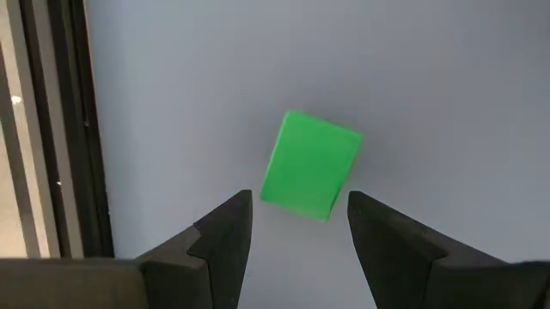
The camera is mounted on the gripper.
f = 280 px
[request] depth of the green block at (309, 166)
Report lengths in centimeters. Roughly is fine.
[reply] 10
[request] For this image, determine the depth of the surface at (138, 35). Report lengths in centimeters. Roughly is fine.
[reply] 12
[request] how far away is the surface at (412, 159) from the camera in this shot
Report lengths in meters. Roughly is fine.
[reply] 0.11
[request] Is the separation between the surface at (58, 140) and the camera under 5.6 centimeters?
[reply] no
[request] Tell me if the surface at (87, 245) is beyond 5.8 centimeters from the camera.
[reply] yes
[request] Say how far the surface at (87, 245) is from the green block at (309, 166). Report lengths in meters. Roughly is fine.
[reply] 0.11
